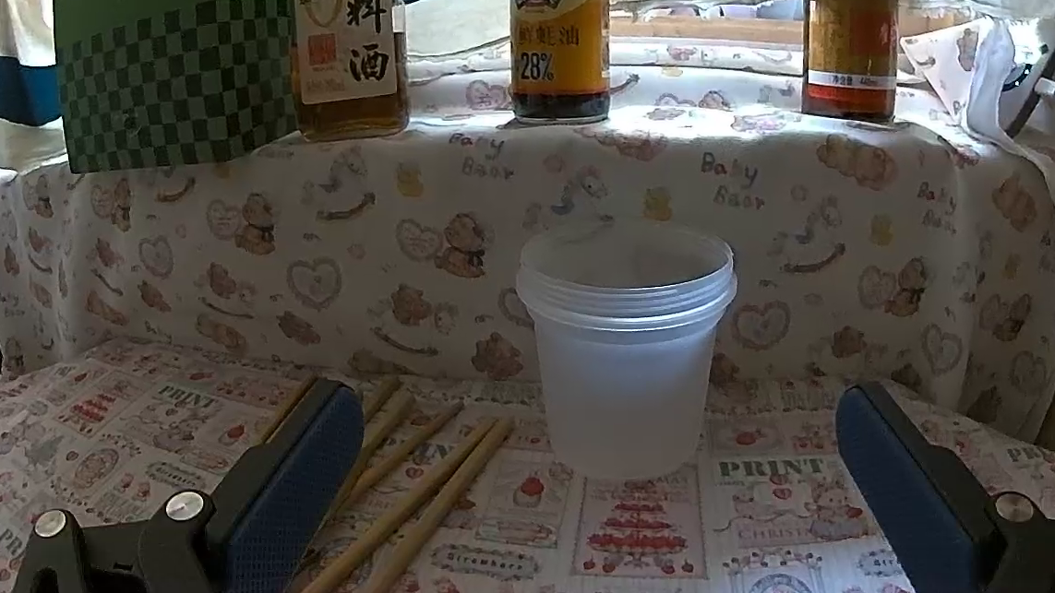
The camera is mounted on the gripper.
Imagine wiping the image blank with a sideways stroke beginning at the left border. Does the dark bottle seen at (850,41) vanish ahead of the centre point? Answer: no
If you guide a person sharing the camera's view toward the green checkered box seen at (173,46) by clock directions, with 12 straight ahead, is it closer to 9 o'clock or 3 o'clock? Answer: 9 o'clock
